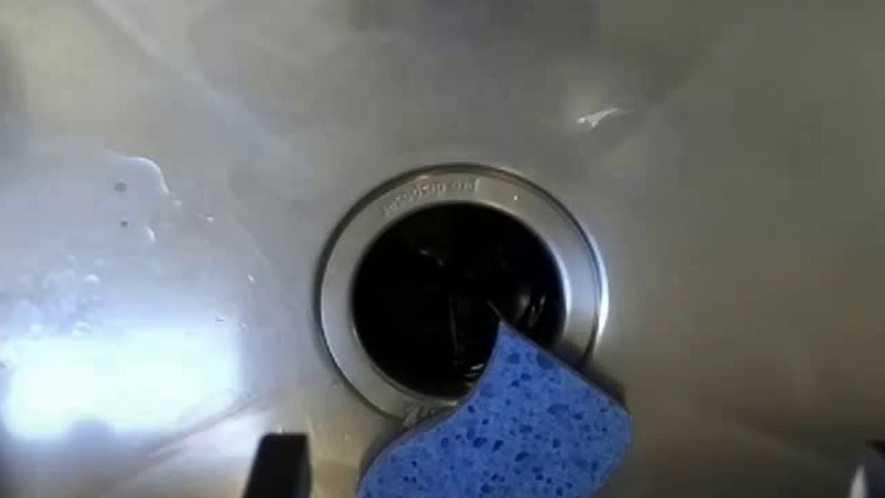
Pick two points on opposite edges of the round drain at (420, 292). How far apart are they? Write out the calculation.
Real size ≈ 11.3 cm
Opposite edges: (322, 327), (581, 236)
Size in the image = √((581 − 322)² + (327 − 236)²) = 275 px
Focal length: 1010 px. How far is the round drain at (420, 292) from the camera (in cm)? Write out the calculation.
Distance = focal length × real size / size in the image = 1010 × 11.3 / 275 = 41.5 cm
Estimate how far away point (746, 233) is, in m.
0.401
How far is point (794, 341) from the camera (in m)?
0.417
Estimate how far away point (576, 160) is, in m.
0.392
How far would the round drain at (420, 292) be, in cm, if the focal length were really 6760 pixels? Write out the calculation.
Distance = focal length × real size / size in the image = 6760 × 11.3 / 275 = 277.8 cm
